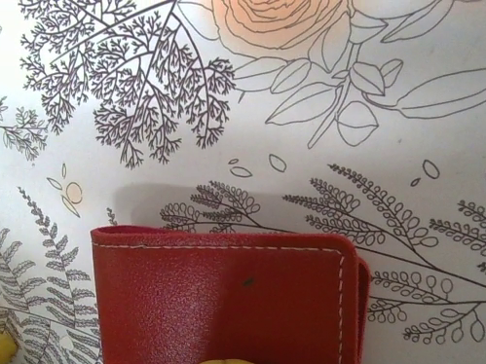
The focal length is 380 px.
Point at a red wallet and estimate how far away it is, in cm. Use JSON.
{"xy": [272, 301], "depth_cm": 8.9}
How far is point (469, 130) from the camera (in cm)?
7.8
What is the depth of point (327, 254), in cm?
8.2
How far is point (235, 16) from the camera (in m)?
0.10
